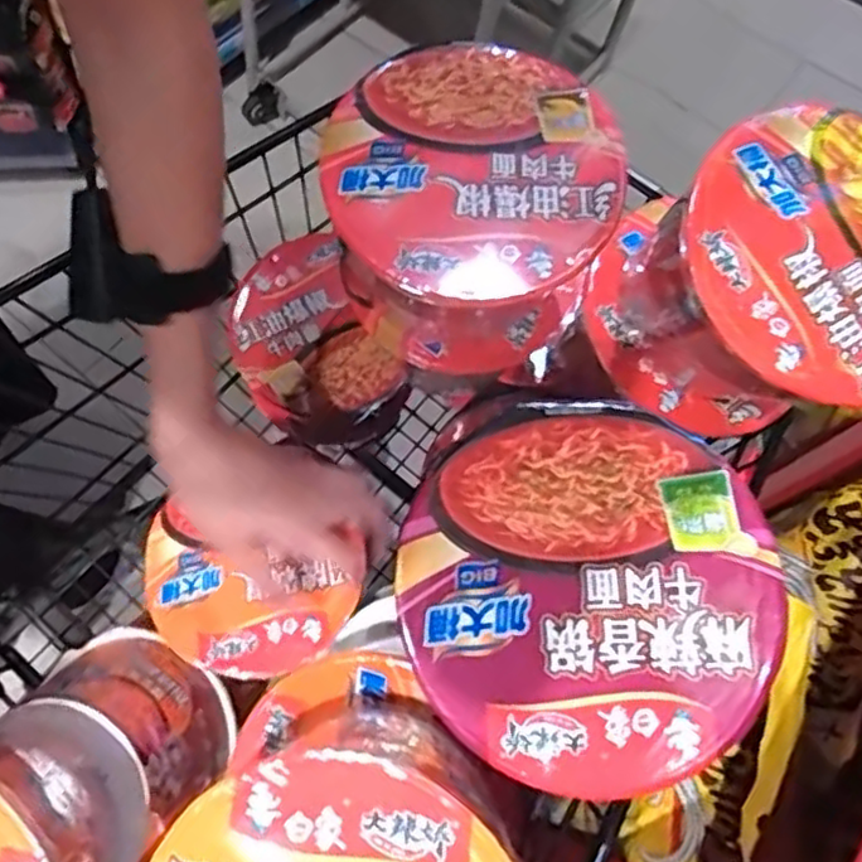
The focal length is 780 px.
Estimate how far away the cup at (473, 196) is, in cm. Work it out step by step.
Edge pixels: (469, 44), (469, 390)
Actual size ≈ 19.2 cm
Size in the image = 390 - 44 = 346 px
Distance = focal length × actual size / size in the image = 780 × 19.2 / 346 = 43.3 cm
